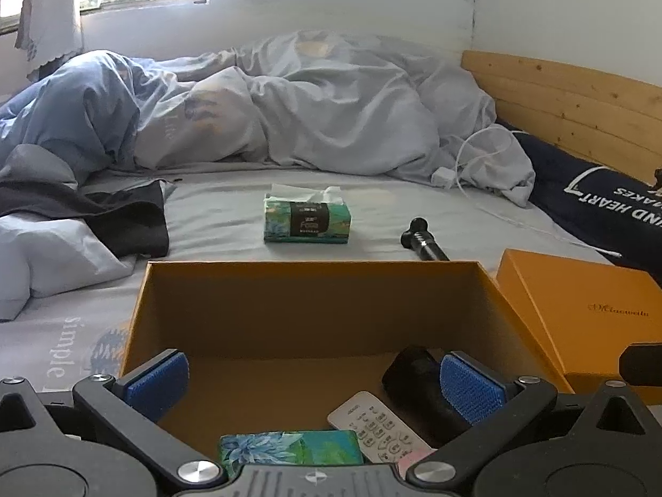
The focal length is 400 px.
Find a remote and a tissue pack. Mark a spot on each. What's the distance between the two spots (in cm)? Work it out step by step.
Remote: pixel (386, 439), depth ≈ 28.1 cm
Tissue pack: pixel (300, 215), depth ≈ 57.0 cm
Difference across the image ≈ 21.7 cm
Depth difference = 57.0 - 28.1 = 28.9 cm
Total distance = √(difference across the image² + depth difference²) = √(21.7² + 28.9²) = 36.1 cm
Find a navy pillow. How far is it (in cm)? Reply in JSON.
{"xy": [611, 210], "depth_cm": 65.3}
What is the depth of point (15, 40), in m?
0.872
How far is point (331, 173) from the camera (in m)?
0.915
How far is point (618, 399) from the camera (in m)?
0.076
